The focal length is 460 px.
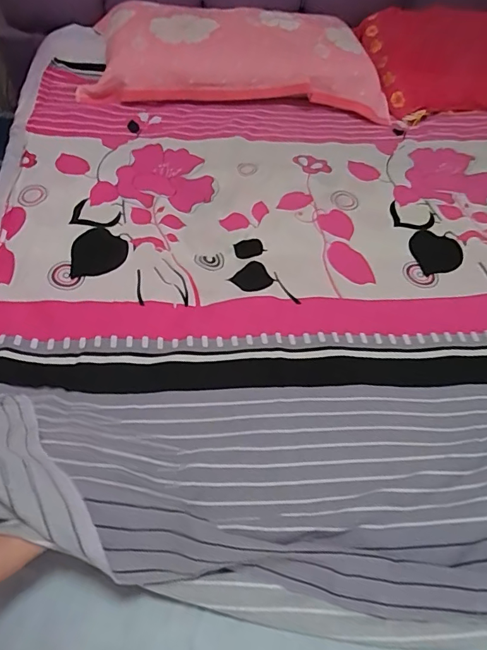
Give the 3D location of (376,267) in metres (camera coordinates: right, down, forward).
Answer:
(0.230, -0.101, 0.807)

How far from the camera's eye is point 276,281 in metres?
0.769

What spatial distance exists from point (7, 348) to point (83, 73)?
0.719 metres

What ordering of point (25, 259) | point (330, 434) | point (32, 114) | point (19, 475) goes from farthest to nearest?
point (32, 114) > point (25, 259) > point (330, 434) > point (19, 475)

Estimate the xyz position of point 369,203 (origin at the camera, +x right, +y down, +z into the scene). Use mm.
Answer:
(245, -238, 898)

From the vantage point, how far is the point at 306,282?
2.541 feet

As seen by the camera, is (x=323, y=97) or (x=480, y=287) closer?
(x=480, y=287)

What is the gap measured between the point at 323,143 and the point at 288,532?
0.803 meters

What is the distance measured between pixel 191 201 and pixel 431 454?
571 millimetres

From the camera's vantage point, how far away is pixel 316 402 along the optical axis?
0.651 meters

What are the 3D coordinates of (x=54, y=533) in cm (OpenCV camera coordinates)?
(-17.1, 18.7, 42.7)

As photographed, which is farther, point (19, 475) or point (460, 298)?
point (460, 298)

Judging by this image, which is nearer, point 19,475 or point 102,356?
point 19,475

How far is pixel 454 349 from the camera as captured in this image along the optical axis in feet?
2.403

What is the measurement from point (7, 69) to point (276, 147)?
86.0cm

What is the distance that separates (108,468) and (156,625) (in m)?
0.160

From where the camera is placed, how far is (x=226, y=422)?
24.37 inches

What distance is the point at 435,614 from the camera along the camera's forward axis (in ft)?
1.692

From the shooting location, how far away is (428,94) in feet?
3.599

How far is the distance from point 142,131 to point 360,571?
2.842 feet

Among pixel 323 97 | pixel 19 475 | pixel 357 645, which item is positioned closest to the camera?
pixel 19 475

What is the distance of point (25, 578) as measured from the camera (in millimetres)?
493

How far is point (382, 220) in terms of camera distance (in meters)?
0.875
